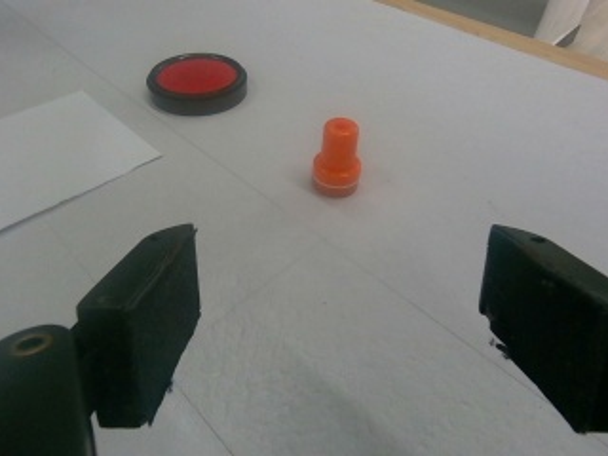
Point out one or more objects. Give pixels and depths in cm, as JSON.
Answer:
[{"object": "stamp", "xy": [339, 156], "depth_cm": 21.2}]

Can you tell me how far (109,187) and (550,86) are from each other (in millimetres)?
330

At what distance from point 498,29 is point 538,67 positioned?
0.457 ft

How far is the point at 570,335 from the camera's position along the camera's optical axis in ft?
0.24

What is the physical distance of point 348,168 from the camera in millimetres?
217

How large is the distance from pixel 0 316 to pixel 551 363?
0.19 m

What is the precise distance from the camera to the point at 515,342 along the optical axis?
0.09 metres

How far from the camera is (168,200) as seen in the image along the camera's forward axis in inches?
8.63

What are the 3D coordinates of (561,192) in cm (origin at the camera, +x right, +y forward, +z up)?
(14.8, 23.6, 2.0)

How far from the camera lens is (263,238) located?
20.3cm

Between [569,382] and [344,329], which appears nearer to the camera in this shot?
[569,382]

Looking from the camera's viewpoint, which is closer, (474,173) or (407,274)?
(407,274)

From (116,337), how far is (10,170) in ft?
0.72

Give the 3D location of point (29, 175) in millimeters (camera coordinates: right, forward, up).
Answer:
(-152, 228, 29)

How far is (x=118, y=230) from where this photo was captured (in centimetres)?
20.3

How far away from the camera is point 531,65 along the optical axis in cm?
35.0

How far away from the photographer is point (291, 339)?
16.6 centimetres
